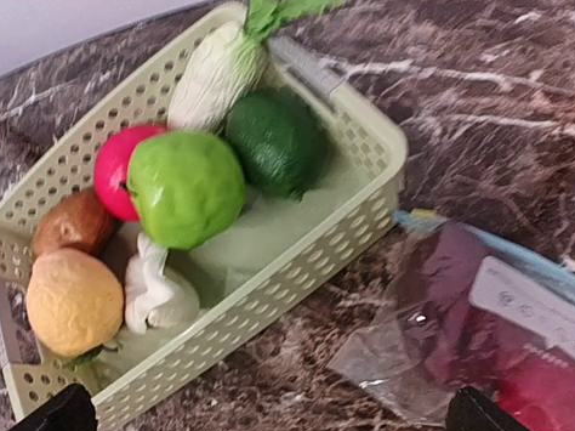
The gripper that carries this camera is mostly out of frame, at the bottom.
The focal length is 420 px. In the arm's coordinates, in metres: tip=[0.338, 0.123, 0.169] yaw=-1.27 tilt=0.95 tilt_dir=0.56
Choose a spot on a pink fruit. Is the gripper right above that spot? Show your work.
Pink fruit: at (109, 174)
Where the gripper would land: (364, 401)
Gap right in the picture: about -0.160 m
Gap up in the picture: about 0.154 m
Picture right, in the arm's axes = (cos(yaw), sin(yaw)) = (cos(-1.27), sin(-1.27)) = (0.296, -0.955)
Picture up, in the arm's axes = (-sin(yaw), cos(yaw)) = (0.955, 0.296)
Move = gap right * picture right + gap up * picture up = -0.160 * (0.296, -0.955) + 0.154 * (0.955, 0.296) = (0.100, 0.198) m
Goal = tip + move = (0.338, 0.123) + (0.100, 0.198) = (0.438, 0.321) m
Distance to move = sqrt(0.100^2 + 0.198^2) = 0.222 m
Lined up (within 0.02 m)? 0.222 >= 0.02, so no
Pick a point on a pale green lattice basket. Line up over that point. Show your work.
Pale green lattice basket: at (274, 279)
Where the gripper would land: (364, 401)
Gap right in the picture: about -0.032 m
Gap up in the picture: about 0.064 m
Picture right, in the arm's axes = (cos(yaw), sin(yaw)) = (cos(-1.27), sin(-1.27)) = (0.296, -0.955)
Picture up, in the arm's axes = (-sin(yaw), cos(yaw)) = (0.955, 0.296)
Move = gap right * picture right + gap up * picture up = -0.032 * (0.296, -0.955) + 0.064 * (0.955, 0.296) = (0.052, 0.050) m
Goal = tip + move = (0.338, 0.123) + (0.052, 0.050) = (0.390, 0.173) m
Distance to move = sqrt(0.052^2 + 0.050^2) = 0.072 m
Lined up before the move (within 0.02 m)? 0.072 >= 0.02, so no
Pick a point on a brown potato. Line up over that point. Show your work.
Brown potato: at (80, 225)
Where the gripper would land: (364, 401)
Gap right in the picture: about -0.202 m
Gap up in the picture: about 0.128 m
Picture right, in the arm's axes = (cos(yaw), sin(yaw)) = (cos(-1.27), sin(-1.27)) = (0.296, -0.955)
Picture up, in the arm's axes = (-sin(yaw), cos(yaw)) = (0.955, 0.296)
Move = gap right * picture right + gap up * picture up = -0.202 * (0.296, -0.955) + 0.128 * (0.955, 0.296) = (0.062, 0.231) m
Goal = tip + move = (0.338, 0.123) + (0.062, 0.231) = (0.400, 0.354) m
Distance to move = sqrt(0.062^2 + 0.231^2) = 0.239 m
Lined up before the move (within 0.02 m)? 0.239 >= 0.02, so no
